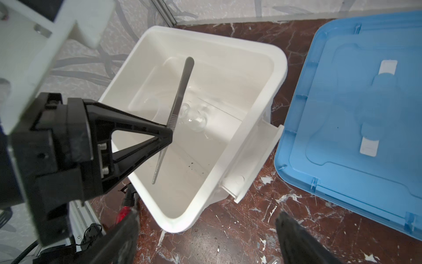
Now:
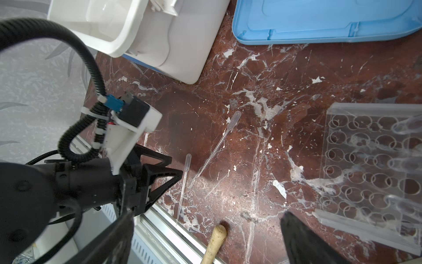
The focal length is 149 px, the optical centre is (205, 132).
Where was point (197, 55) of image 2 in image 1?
hidden
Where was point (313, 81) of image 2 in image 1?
[366, 257]
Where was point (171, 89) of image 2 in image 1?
hidden
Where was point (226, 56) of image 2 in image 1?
[264, 182]
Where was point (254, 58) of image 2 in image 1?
[295, 198]
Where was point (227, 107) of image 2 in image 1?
[263, 242]
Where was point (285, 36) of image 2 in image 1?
[331, 192]
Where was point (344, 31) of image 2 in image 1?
[399, 218]
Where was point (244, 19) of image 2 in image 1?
[285, 154]
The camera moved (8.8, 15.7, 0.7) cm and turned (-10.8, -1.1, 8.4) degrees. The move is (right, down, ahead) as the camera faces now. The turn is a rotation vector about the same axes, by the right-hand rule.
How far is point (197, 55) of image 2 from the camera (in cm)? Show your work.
In image 1: hidden, so can't triangulate
Depth ≈ 27.2 cm
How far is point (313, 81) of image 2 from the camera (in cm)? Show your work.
In image 1: (366, 257)
Lens distortion: small, but non-square pixels can throw off triangulation
Depth ≈ 21.8 cm
